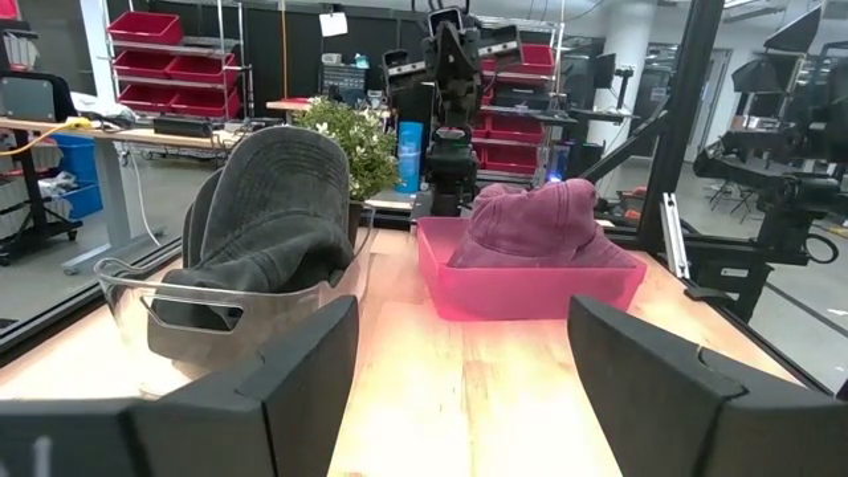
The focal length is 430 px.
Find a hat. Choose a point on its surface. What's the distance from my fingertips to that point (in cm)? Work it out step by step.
Where the fingertips would meet: at (467, 317), depth ≈ 11.0 cm
Hat: at (534, 231), depth ≈ 49.8 cm
Ahead = object depth - fingertip depth = 49.8 - 11.0 = 38.8 cm
Right of the fingertips ≈ 11.4 cm
Down from the fingertips ≈ -3.2 cm
Total distance = √(ahead² + right² + down²) = √(38.8² + 11.4² + (-3.2)²) = 40.6 cm
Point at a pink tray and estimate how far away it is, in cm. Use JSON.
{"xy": [475, 293], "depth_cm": 50.3}
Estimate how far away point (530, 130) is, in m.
5.05
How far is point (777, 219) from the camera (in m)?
0.76
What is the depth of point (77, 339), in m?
0.40
